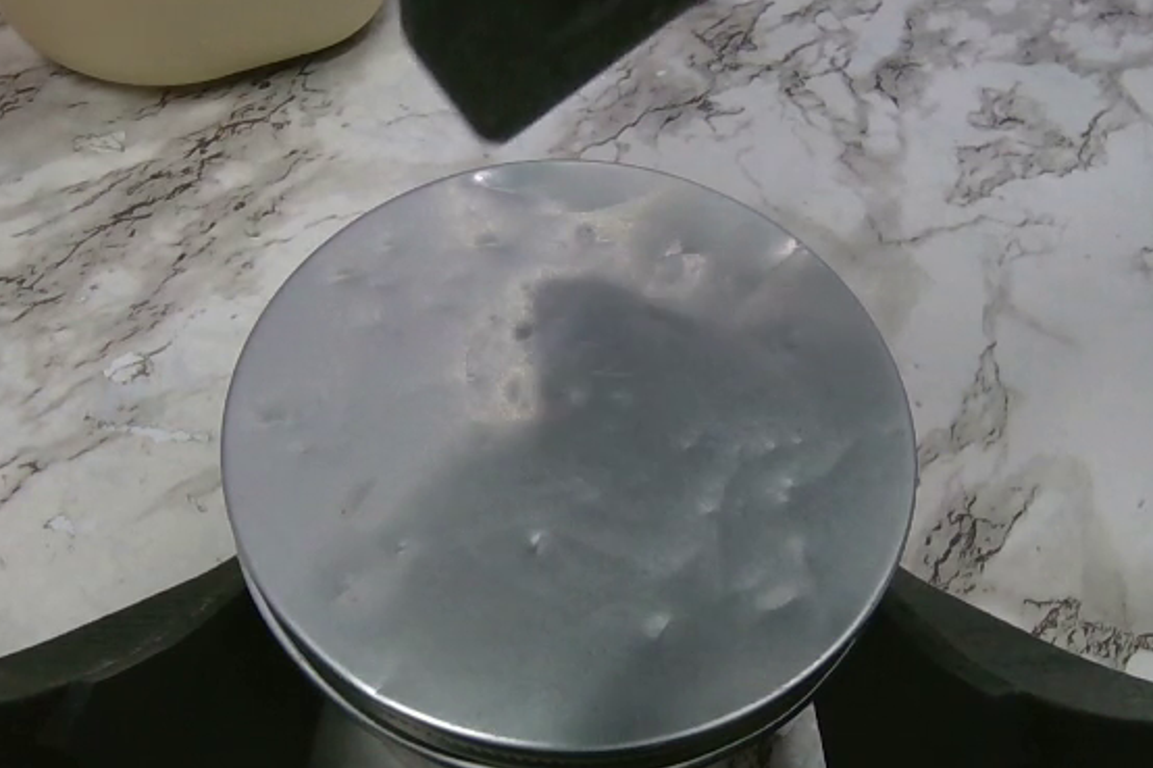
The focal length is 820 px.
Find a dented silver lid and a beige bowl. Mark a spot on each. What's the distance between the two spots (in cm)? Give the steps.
Dented silver lid: at (569, 431), depth: about 9.5 cm
Beige bowl: at (134, 3), depth: about 18.1 cm
Gap in the image plane: about 14.0 cm
Depth gap = 18.1 - 9.5 = 8.6 cm
Straight-line distance = sqrt(gap in the image plane^2 + depth gap^2) = sqrt(14.0^2 + 8.6^2) = 16.4 cm
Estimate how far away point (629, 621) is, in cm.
8.4
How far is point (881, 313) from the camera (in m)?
0.21
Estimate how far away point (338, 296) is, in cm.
10.3
